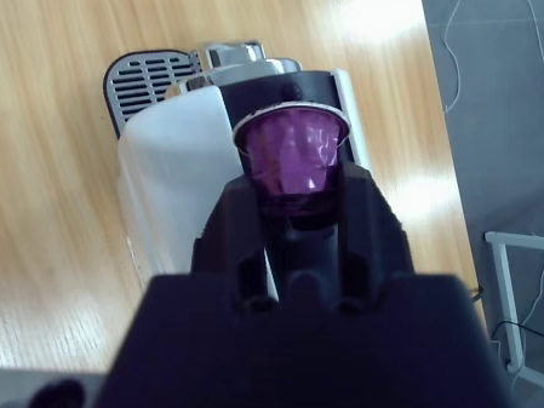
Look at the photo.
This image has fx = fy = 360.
Q: Let me know the depth of point [477, 205].
A: 1.559 m
Q: Estimate the distance from the camera to point [539, 322].
A: 1.722 m
Q: Along the viewing direction, how far away is the capsule seen at [293, 155]?
A: 0.112 m
Q: How much distance separates the camera from point [154, 44]?
A: 0.321 m
Q: Work out how far the capsule seen at [293, 155] is from point [46, 300].
A: 0.265 m
Q: Would point [46, 300] be more than 0.2 m from the camera in this shot? Answer yes or no.
A: yes
Q: Which is more close to camera, point [412, 144] or point [538, 354]?
A: point [412, 144]
